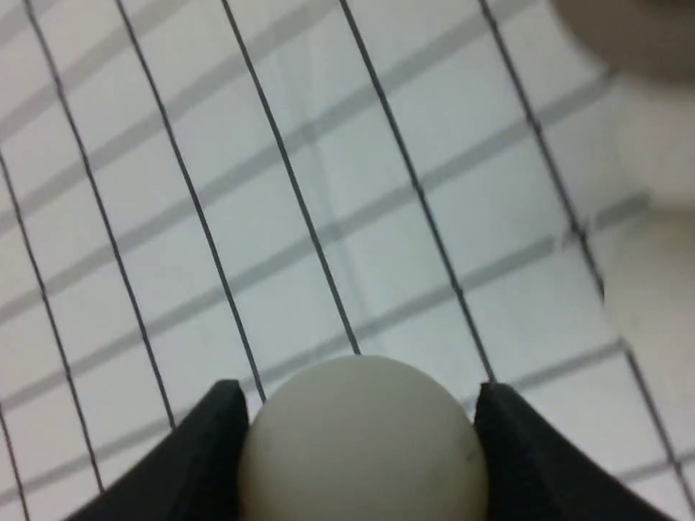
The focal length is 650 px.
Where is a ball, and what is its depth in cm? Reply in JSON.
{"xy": [363, 451], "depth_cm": 10.1}
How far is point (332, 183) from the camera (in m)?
0.235
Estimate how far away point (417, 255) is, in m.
0.225
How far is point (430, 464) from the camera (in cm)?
10.1
